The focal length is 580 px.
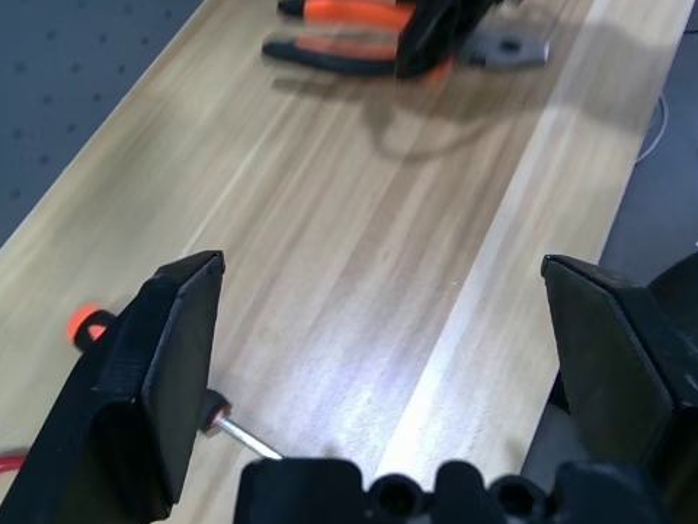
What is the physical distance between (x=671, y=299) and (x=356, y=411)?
296 millimetres

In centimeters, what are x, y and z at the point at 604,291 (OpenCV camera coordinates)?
(4.4, 0.5, 9.9)

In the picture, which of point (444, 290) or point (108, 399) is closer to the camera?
point (108, 399)

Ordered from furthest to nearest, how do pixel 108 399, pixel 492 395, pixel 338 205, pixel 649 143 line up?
pixel 649 143
pixel 338 205
pixel 492 395
pixel 108 399

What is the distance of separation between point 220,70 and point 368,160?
11.7cm

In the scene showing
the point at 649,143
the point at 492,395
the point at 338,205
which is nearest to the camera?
the point at 492,395

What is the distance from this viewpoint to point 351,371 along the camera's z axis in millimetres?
265

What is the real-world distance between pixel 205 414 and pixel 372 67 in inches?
8.30

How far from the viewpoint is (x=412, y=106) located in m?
0.32

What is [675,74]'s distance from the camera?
1023mm

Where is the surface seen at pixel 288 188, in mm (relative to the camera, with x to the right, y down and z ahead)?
(-33, -40, 310)

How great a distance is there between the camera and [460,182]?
0.983 feet

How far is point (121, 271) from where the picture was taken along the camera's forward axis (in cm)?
30.0

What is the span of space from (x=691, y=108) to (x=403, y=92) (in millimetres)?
889

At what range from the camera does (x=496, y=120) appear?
1.030 ft

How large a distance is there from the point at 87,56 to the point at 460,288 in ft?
0.78

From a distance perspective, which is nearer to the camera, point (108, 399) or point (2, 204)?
point (108, 399)

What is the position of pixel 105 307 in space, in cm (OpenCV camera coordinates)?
(-12.5, 2.3, 29.2)

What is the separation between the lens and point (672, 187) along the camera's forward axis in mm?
928

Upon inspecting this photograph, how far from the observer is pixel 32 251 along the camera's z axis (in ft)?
1.02

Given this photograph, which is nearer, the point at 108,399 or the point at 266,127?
the point at 108,399

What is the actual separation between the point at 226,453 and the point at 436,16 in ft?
0.72

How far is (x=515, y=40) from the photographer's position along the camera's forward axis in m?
0.33
